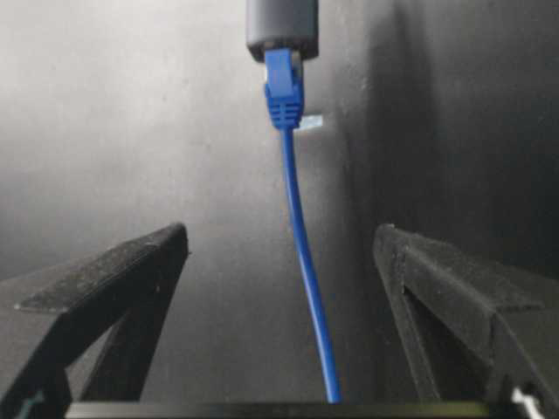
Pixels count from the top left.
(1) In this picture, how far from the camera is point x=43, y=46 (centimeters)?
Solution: 24.0 centimetres.
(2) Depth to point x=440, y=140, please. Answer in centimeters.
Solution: 19.4 centimetres.
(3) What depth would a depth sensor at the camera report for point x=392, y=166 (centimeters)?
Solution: 19.5 centimetres.
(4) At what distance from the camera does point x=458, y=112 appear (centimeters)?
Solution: 19.6 centimetres.
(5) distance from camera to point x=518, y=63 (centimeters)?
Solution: 19.6 centimetres.
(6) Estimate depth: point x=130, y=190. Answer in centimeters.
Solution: 21.5 centimetres.
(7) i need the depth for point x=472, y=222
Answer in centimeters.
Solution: 18.5 centimetres.
